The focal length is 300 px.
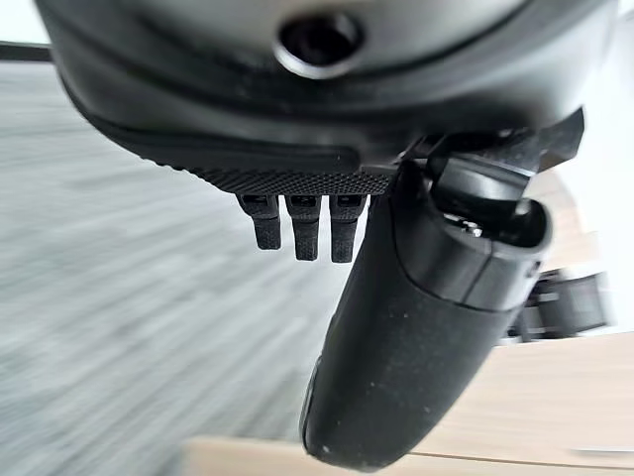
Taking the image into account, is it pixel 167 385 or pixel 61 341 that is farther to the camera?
pixel 167 385

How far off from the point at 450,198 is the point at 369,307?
0.096 feet

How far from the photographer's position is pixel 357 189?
0.287 ft

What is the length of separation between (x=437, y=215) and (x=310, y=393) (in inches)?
2.76

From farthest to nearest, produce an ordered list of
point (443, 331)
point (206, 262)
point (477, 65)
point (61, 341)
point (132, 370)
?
1. point (206, 262)
2. point (132, 370)
3. point (61, 341)
4. point (443, 331)
5. point (477, 65)

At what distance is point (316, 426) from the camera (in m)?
0.089

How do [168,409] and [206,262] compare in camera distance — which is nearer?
[168,409]

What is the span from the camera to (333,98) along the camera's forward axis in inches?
1.76

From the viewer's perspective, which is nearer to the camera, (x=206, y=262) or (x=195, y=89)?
(x=195, y=89)

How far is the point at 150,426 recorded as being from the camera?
1.908 ft

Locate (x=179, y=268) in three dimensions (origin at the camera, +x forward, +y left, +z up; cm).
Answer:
(72.4, 36.6, -4.6)

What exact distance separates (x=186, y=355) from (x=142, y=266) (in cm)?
22.1

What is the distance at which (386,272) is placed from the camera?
64mm

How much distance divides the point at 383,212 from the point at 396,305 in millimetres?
20

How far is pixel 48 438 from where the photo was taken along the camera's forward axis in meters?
0.469

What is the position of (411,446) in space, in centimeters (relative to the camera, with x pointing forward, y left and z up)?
(8.4, -2.2, -5.5)

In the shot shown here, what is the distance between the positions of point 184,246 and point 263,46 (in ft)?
2.605

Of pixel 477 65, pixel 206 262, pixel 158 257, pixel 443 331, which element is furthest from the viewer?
pixel 206 262

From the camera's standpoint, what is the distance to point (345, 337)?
76 mm

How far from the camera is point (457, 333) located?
0.063 metres

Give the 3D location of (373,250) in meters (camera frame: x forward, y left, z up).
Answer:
(0.068, -0.010, 0.000)

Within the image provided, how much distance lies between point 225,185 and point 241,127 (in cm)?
4.1

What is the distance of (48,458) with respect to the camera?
1.515ft
